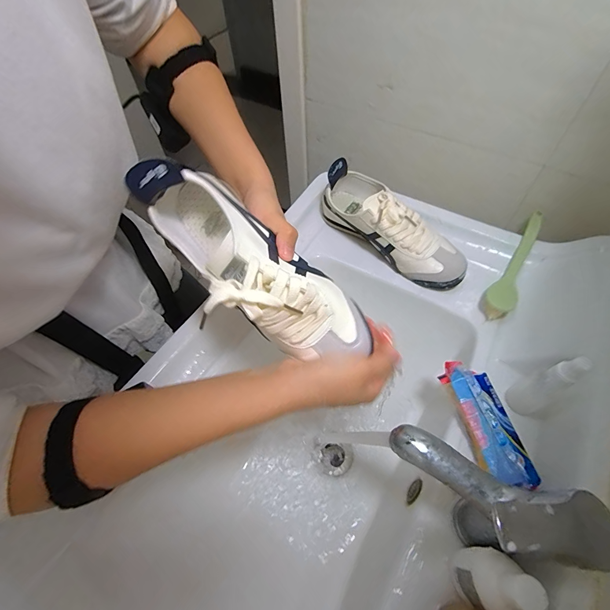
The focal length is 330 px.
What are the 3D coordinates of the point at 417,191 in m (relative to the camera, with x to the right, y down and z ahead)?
(0.223, -0.225, 0.659)

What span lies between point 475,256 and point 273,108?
1.679ft

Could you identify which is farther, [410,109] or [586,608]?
[410,109]

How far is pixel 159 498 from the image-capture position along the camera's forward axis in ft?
1.39

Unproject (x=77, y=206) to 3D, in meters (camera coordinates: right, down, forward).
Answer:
(-0.181, -0.079, 0.265)

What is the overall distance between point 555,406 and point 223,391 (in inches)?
14.47

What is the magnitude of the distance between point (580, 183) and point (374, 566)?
23.97 inches

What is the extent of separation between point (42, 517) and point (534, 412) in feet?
1.86

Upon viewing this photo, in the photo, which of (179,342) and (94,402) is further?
(179,342)

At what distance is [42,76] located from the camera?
21.1cm

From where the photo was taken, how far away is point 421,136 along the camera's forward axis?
0.58 m

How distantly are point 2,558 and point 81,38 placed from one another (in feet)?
1.51

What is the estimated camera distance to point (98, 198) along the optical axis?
28.4 centimetres

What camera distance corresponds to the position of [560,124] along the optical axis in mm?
460

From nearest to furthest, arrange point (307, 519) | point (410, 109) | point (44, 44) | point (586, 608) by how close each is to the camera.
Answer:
point (44, 44)
point (586, 608)
point (307, 519)
point (410, 109)

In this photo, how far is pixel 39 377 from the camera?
370mm

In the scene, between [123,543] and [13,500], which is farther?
[123,543]

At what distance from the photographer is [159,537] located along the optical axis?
391 mm

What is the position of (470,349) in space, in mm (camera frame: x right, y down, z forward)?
(233, 63, 468)

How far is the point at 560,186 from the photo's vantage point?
1.691ft

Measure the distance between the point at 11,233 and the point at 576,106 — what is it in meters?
0.63

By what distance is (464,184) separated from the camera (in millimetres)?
601

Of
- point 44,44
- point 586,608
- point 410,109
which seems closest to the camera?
point 44,44
